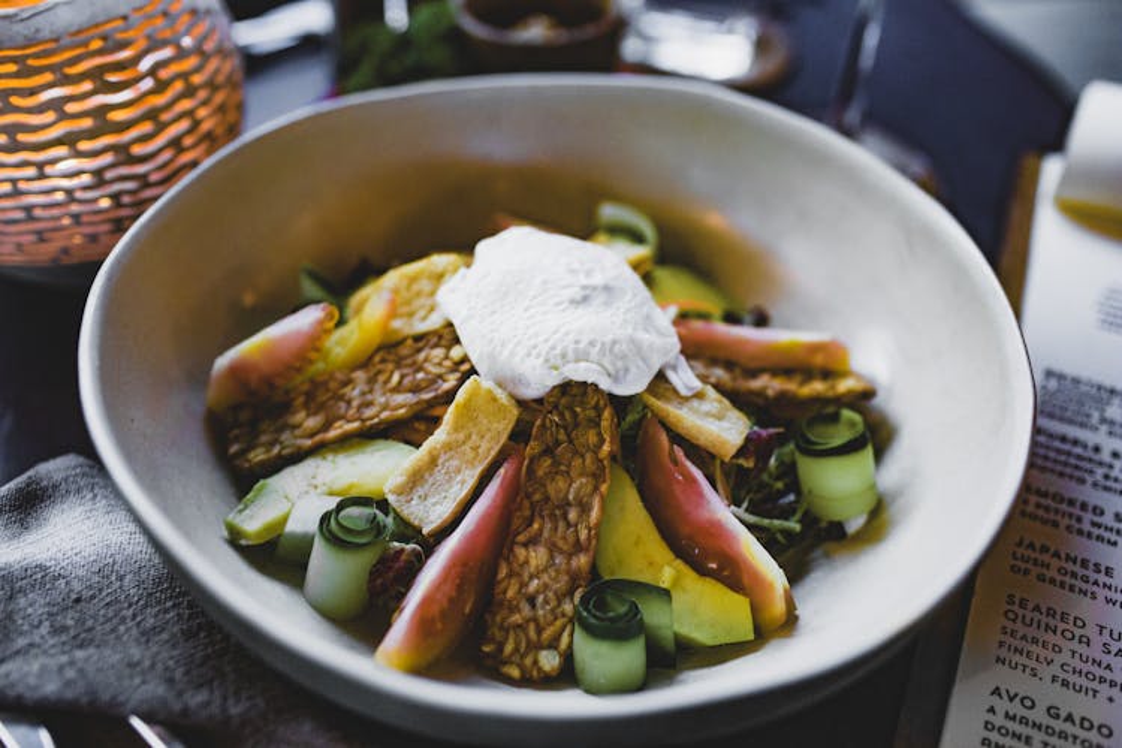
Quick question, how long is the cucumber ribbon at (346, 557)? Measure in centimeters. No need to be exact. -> It measures roughly 3cm.
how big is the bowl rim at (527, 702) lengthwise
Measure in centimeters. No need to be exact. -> It's about 23cm long.
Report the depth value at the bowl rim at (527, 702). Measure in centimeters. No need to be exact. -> It's 37cm away.
